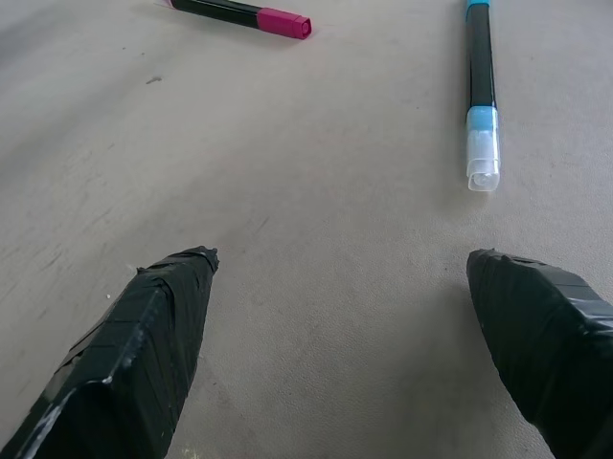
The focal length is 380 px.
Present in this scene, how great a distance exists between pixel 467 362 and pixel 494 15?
17.7 centimetres

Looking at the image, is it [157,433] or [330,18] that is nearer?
[157,433]

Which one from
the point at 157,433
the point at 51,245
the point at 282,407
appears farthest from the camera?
the point at 51,245

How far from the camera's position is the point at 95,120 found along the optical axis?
7.35 inches

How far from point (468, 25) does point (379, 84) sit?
0.059 m

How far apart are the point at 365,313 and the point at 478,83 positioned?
10.7 cm

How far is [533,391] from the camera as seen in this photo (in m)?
0.069

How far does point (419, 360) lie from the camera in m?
0.094

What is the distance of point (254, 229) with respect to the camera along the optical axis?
128 millimetres

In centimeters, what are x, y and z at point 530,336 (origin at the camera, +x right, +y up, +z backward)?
(4.3, -2.0, -7.1)

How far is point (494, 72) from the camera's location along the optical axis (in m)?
0.160

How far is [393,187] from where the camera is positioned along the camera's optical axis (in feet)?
0.428

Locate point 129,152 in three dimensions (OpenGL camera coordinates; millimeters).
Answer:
(-76, 34, -167)

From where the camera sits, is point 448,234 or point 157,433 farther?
point 448,234

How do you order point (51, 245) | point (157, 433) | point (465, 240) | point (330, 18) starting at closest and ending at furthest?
point (157, 433), point (465, 240), point (51, 245), point (330, 18)

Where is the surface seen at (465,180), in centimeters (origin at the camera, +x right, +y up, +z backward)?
(5.5, 1.7, -12.8)

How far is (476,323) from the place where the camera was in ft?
0.323

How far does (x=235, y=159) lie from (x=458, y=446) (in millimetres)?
120

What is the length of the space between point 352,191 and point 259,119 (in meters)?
0.060

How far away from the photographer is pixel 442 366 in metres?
0.092

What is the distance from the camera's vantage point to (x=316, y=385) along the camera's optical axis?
0.094 m

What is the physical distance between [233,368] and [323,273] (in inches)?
1.45
